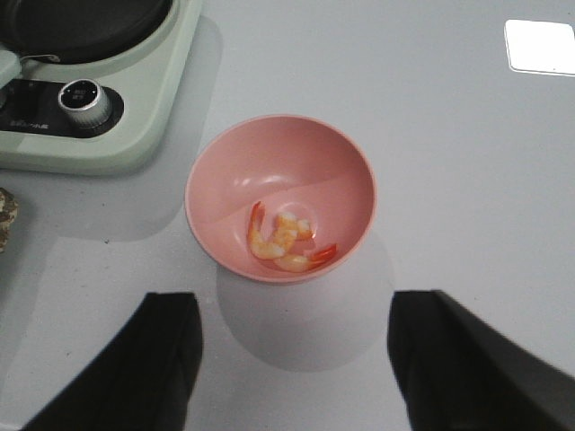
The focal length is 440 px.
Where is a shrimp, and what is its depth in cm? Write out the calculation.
Location: (290, 262)
Endpoints: (279, 266), (334, 254)
Size in pixels = sqrt((334 - 279)^2 + (266 - 254)^2) = 56 px
Physical size: about 4.1 cm
Distance = focal length * physical size / size in pixels = 440 * 4.1 / 56 = 32.2 cm
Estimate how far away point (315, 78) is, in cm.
43.5
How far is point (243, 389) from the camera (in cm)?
30.4
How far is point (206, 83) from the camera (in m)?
0.433
